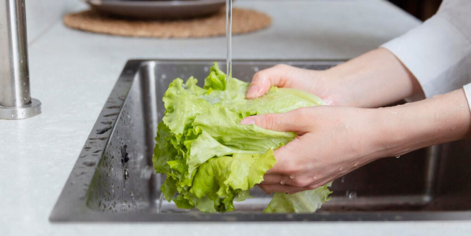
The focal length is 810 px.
### What distance separates the lettuce near (x=224, y=144) from the camera?
(A) 0.517 metres (B) 0.762 metres
(B)

### How far is the round rattan placemat near (x=168, y=27) from the lettuce near (x=224, y=144)?
(A) 0.579 metres (B) 0.121 metres (C) 0.264 metres
(A)

### Of the spot at pixel (x=170, y=38) and the spot at pixel (x=71, y=146), which is a longer way from the camera?
(A) the spot at pixel (x=71, y=146) (B) the spot at pixel (x=170, y=38)
(B)

### Say the depth of the spot at pixel (x=311, y=168).
(A) 0.744 metres (B) 1.436 metres (C) 2.770 metres
(A)

